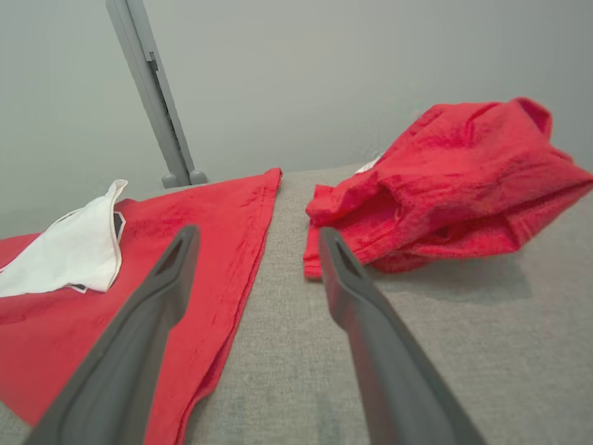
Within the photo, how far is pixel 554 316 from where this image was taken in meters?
0.20

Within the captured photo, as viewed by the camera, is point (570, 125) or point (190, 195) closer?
point (190, 195)

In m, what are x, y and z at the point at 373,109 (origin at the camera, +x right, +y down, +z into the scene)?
(0.157, -0.235, 0.641)

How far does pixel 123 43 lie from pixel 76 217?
44.4cm

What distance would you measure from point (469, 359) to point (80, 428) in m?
0.20

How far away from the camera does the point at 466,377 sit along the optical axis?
17.8 cm

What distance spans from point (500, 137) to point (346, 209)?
0.11m

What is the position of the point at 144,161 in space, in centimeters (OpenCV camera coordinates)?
(-36.1, -14.5, 68.0)

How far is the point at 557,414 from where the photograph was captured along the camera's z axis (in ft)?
0.53

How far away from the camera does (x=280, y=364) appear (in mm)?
186

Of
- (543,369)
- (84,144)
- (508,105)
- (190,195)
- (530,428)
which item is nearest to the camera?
(530,428)

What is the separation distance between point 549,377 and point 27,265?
15.11 inches

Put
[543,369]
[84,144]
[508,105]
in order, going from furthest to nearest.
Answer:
[84,144] > [508,105] > [543,369]

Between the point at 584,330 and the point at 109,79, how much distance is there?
2.477ft

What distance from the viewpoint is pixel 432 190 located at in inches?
7.27

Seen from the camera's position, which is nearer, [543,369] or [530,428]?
[530,428]

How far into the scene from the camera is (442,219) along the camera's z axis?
0.621 feet

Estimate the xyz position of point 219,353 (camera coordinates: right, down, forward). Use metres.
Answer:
(-0.049, 0.084, 0.190)

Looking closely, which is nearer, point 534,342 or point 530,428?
point 530,428

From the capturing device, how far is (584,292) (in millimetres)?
216

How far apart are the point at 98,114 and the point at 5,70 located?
19.8 cm

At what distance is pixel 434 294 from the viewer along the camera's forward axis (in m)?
0.22

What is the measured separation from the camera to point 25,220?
37.2cm
